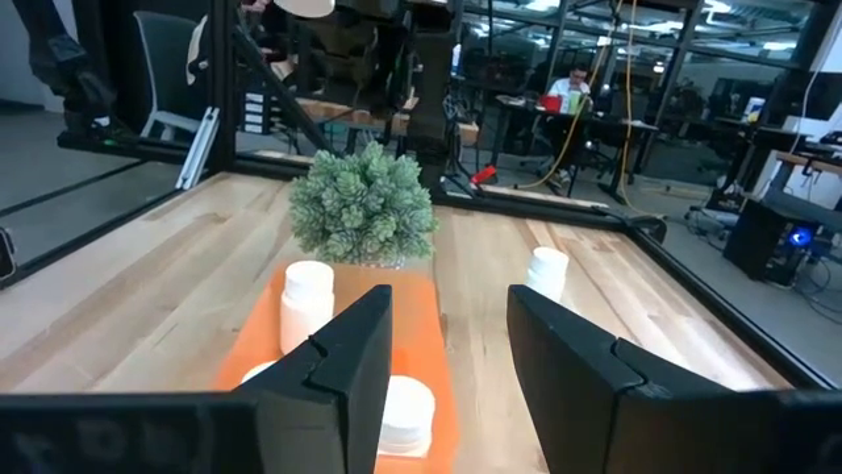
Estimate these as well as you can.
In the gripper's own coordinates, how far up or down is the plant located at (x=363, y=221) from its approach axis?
68 mm down
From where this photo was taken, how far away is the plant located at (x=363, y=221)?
386 mm
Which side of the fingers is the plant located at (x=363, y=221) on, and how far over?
60 mm to the left
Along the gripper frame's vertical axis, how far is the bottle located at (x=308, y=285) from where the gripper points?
89 mm down
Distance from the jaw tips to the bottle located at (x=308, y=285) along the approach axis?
187 mm
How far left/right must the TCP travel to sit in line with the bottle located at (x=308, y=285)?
92 mm to the left
